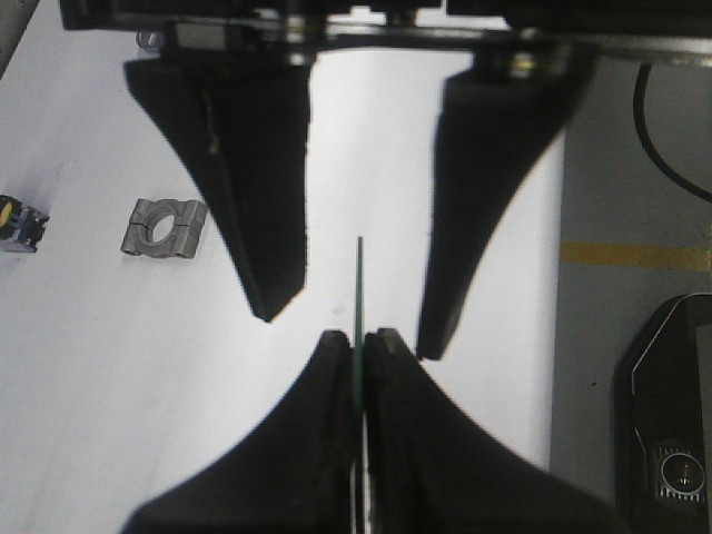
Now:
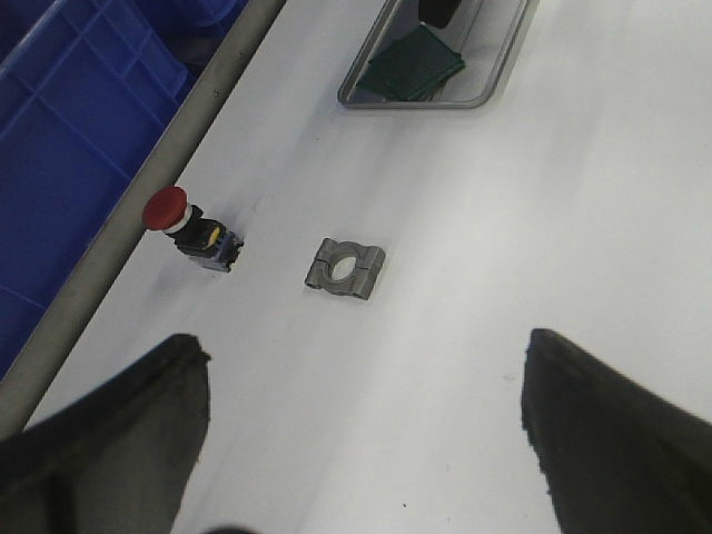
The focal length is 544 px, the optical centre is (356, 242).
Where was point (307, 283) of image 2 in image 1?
[124, 250]
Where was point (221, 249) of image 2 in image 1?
[20, 228]
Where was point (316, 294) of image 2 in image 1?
[136, 261]
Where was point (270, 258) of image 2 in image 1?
[82, 230]
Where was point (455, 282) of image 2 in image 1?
hidden
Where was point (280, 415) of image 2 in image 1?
[111, 396]
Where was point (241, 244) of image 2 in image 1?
[46, 218]
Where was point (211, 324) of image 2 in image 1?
[22, 313]
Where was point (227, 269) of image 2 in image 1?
[33, 249]
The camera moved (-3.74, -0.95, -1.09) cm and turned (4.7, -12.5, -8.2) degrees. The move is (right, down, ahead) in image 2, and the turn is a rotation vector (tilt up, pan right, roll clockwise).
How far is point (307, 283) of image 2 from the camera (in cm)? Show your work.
Same point in image 1: (124, 250)
Lens distortion: small
Corrected for the turn = (124, 250) rotated by (-4.7, 12.5, 8.2) degrees = (252, 270)
Shift in x = 252 − 307 = -55 px
Pixels from centre = 252 − 356 = -104 px
Depth = (focal length × move right − pixels from centre × move ahead) ÷ shift = (544 × (-3.74) − (-104) × (-1.09)) ÷ (-55) = (-2034.56 − 113.36) ÷ (-55) = -2147.92 ÷ (-55) = 39.1 cm
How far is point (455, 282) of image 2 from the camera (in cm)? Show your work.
Same point in image 1: hidden, so can't triangulate
Depth by eye ≈ 35.3 cm
